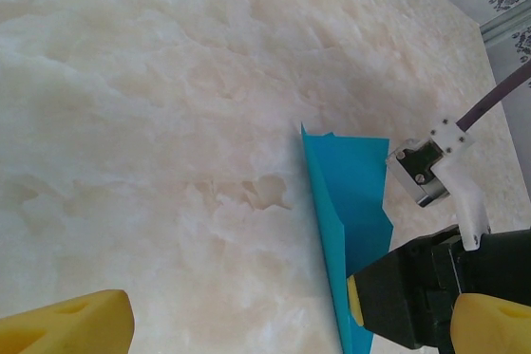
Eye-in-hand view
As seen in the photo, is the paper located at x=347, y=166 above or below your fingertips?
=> above
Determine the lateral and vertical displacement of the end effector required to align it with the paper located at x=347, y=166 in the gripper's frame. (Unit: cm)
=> 4.5 centimeters to the right and 5.5 centimeters down
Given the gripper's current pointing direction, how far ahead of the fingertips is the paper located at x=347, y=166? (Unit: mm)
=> 207 millimeters
